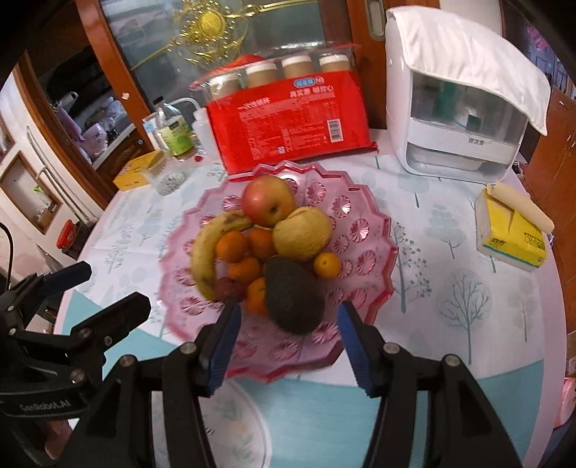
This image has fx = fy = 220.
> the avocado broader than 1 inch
Yes
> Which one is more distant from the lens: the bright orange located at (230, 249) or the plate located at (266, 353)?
Probably the bright orange.
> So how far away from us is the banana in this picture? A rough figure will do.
Maybe 10 inches.
